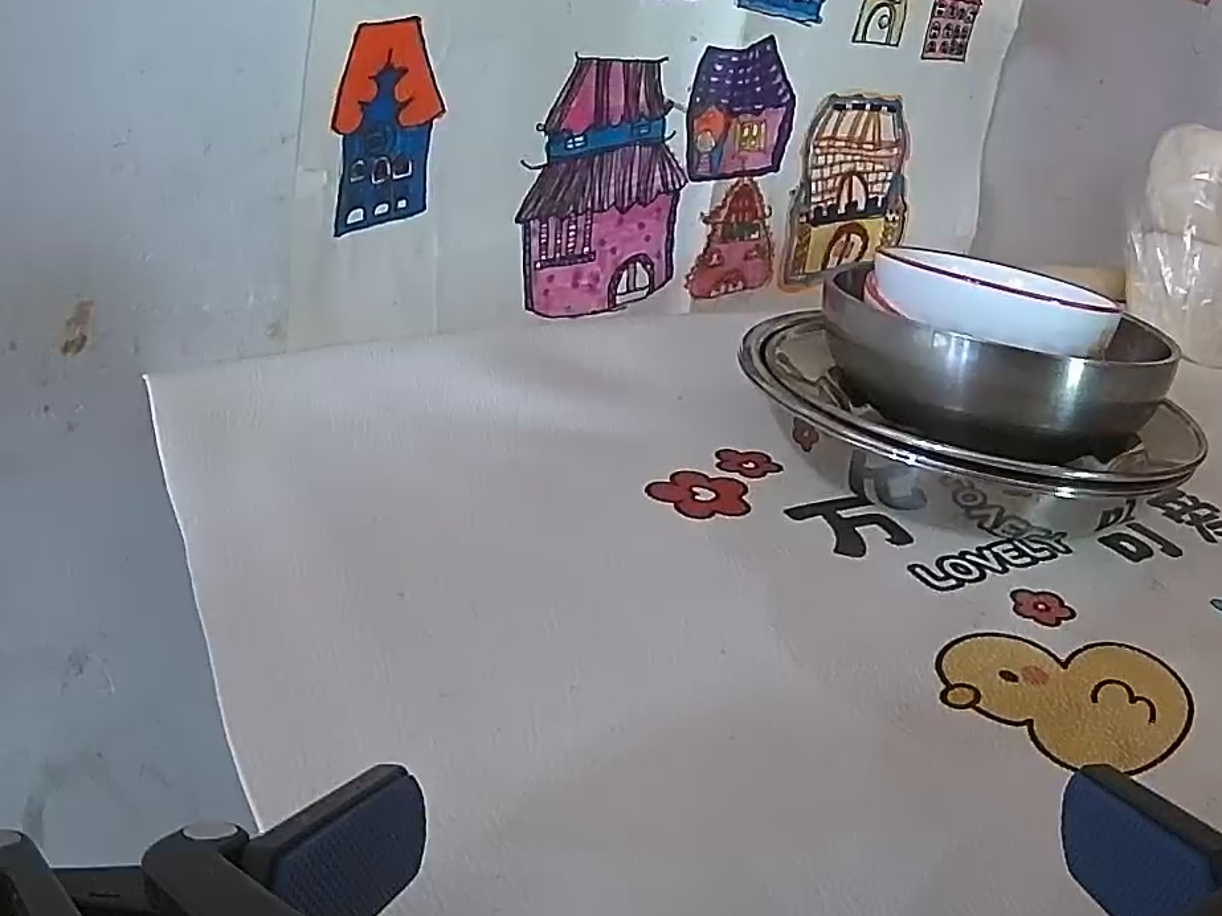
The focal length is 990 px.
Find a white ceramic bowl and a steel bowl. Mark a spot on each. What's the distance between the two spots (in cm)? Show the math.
White ceramic bowl: at (990, 301), depth: about 28.3 cm
Steel bowl: at (996, 392), depth: about 28.0 cm
Difference across the image: about 2.8 cm
Depth difference = 28.3 - 28.0 = 0.3 cm
Total distance = sqrt(difference across the image^2 + depth difference^2) = sqrt(2.8^2 + 0.3^2) = 2.8 cm
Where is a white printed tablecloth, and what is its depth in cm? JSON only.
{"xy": [603, 708], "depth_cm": 20.3}
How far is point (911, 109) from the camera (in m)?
0.467
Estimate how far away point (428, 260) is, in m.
0.350
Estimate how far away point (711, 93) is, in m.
0.390
